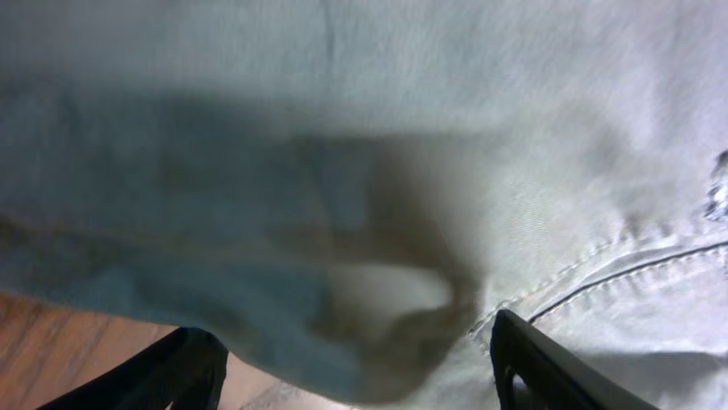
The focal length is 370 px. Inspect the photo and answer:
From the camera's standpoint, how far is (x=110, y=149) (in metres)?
0.07

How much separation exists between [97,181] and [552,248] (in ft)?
0.34

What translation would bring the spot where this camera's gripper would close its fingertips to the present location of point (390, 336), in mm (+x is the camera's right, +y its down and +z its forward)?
(9, 3, 10)

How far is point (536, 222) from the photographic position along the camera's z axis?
8.6cm

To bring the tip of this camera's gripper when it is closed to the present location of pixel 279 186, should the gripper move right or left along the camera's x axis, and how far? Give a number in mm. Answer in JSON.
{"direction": "left", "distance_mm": 17}

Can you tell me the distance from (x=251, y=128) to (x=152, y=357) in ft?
0.15

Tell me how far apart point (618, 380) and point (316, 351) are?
9.5 cm

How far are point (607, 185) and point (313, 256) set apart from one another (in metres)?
0.07

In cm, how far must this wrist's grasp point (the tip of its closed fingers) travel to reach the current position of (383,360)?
2.0

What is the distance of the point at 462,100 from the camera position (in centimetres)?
7.0

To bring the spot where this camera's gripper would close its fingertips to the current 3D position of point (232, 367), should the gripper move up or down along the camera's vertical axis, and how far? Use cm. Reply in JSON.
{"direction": "down", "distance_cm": 2.1}

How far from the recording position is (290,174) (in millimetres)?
78

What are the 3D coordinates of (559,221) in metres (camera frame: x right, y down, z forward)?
(0.047, 0.004, 0.087)

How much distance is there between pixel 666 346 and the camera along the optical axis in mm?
117

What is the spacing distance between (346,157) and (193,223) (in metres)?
0.04

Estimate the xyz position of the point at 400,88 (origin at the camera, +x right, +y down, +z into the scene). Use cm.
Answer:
(0.8, -2.1, 6.9)

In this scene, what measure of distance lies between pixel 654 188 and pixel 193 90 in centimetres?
9.7

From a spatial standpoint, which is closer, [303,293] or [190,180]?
[190,180]

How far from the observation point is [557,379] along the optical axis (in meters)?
0.07

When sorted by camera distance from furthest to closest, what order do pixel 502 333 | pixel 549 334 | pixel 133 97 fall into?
pixel 549 334 → pixel 502 333 → pixel 133 97

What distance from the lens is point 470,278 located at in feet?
0.31

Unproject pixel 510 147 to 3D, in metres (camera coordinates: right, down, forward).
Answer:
(0.031, -0.011, 0.075)

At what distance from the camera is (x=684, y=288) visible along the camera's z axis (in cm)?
10.5

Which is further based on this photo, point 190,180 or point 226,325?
point 226,325

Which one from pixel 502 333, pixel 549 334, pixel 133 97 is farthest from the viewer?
pixel 549 334

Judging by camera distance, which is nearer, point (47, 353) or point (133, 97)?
point (133, 97)

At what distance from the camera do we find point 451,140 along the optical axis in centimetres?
7.4
